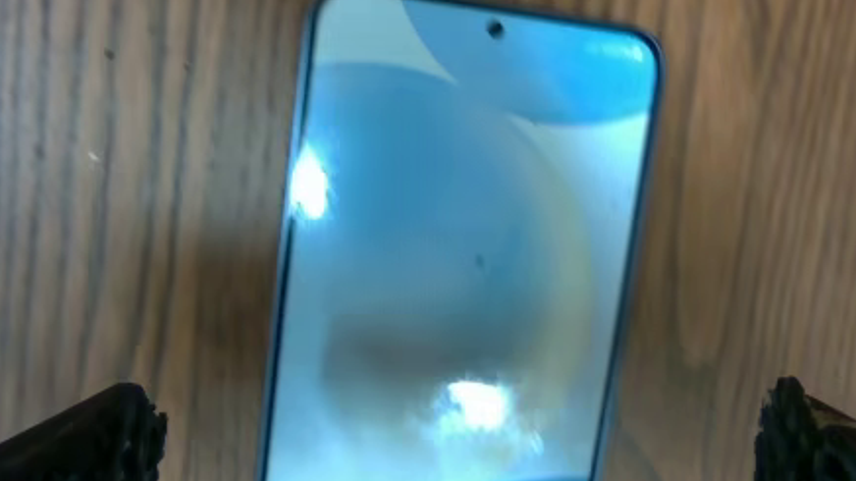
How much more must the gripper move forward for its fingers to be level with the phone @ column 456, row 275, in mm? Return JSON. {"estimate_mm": 48}
